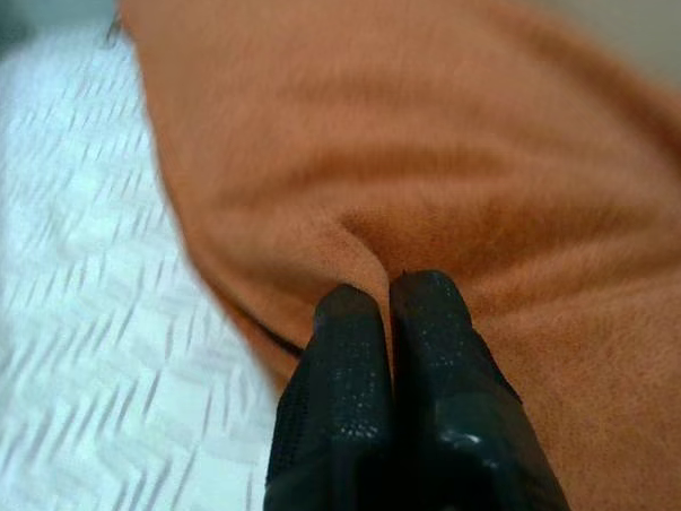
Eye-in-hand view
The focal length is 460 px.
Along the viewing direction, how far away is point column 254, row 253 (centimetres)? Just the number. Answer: 10.9
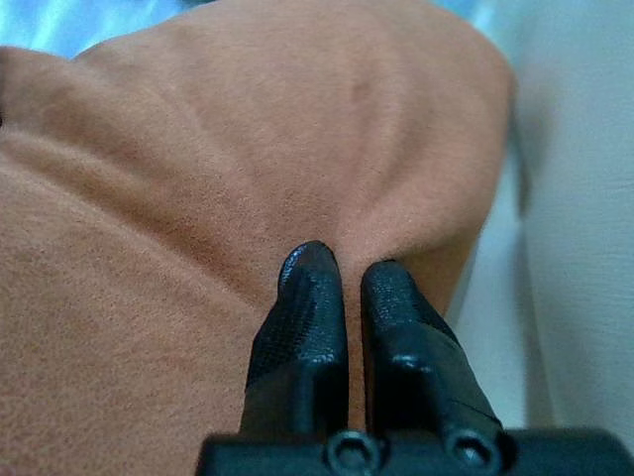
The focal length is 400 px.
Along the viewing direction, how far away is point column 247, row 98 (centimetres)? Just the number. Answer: 11.9
